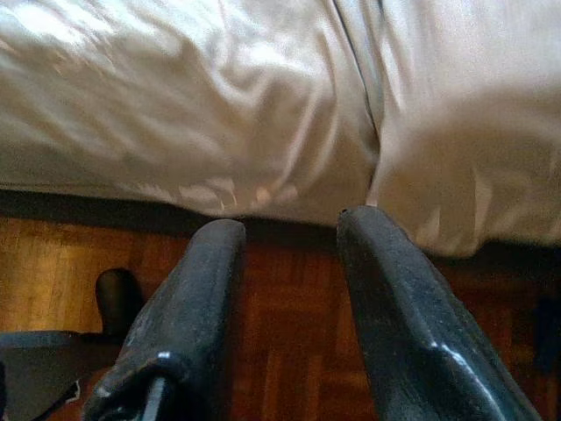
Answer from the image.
How far is it from the surface at x=369, y=232 over to the surface at x=242, y=196, in centimeters?
=> Approx. 24.7 cm.
how far away is the surface at x=222, y=107 from the camera in this shot
Measure in centimeters.
=> Approx. 24.5 cm.
Work out how far the surface at x=369, y=232 is from the camera's viewpoint. Measure in centimeters.
=> Approx. 8.1 cm.
How much distance lies between the surface at x=402, y=280 and the surface at x=222, y=107, point to point, in centimeters?
=> Approx. 20.8 cm.
For the surface at x=133, y=251 and the surface at x=402, y=280, which is farther from the camera?
=> The surface at x=133, y=251.
For my depth test, please say which of the surface at x=393, y=185 and the surface at x=242, y=196 is the farther object.
=> The surface at x=242, y=196.
Could you tell me how far apart the surface at x=133, y=251 and the surface at x=268, y=370 really are, in centimeters?
=> Approx. 34.9 cm.
Quick one: depth of the surface at x=268, y=370, in centimeters?
=> Approx. 68.1 cm.
